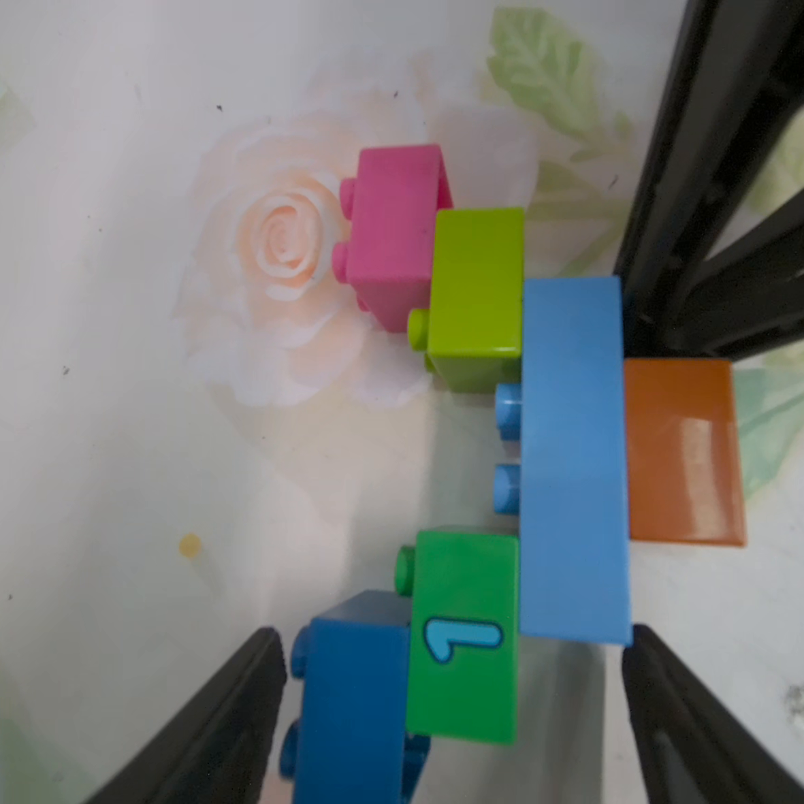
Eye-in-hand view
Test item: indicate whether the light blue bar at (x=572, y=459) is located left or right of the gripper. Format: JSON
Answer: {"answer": "right"}
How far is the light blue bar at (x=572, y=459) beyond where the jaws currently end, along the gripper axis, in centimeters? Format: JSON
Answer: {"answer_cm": 0.9}
